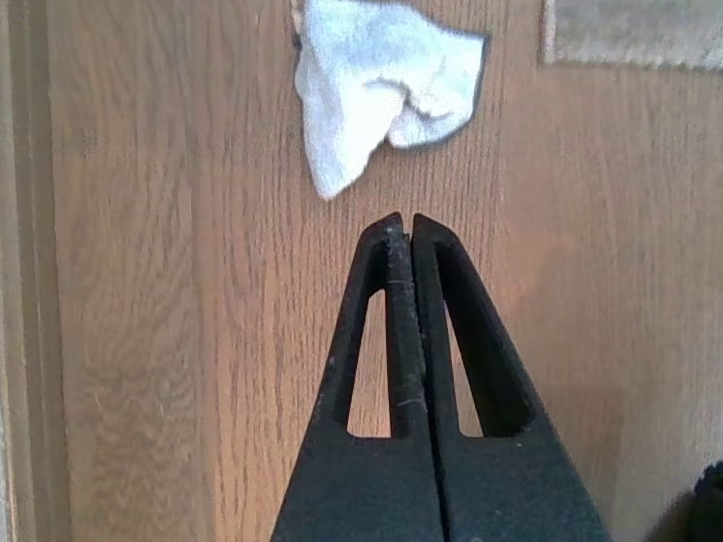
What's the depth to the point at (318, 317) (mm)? The point at (318, 317) sits 573 millimeters from the camera.
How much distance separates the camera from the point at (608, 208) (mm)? The point at (608, 208) lies at roughly 560 millimeters from the camera.
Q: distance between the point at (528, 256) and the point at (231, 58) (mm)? The direct distance between the point at (528, 256) and the point at (231, 58) works out to 299 millimeters.
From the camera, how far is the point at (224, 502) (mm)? The distance from the camera to the point at (224, 502) is 602 millimeters.
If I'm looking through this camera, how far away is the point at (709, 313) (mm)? The distance between the lens and the point at (709, 313) is 577 millimeters.
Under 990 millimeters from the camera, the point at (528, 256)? yes
